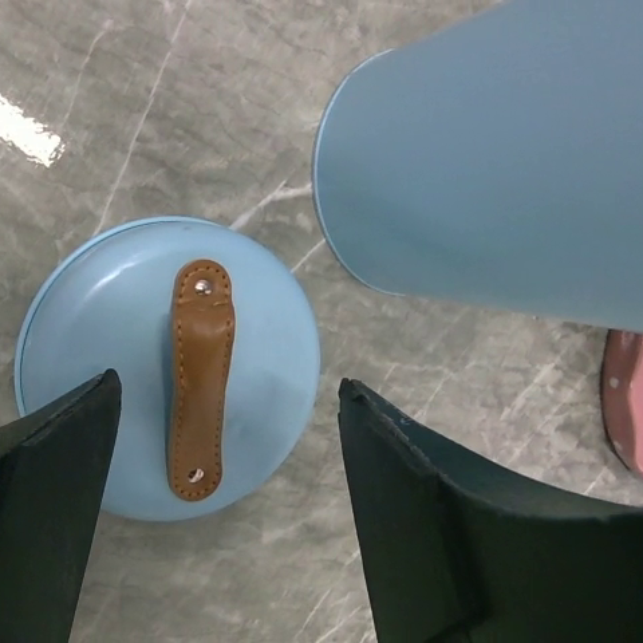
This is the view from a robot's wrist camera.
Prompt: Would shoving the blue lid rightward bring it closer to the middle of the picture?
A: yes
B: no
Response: A: yes

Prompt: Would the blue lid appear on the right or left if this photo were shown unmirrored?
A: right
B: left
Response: B: left

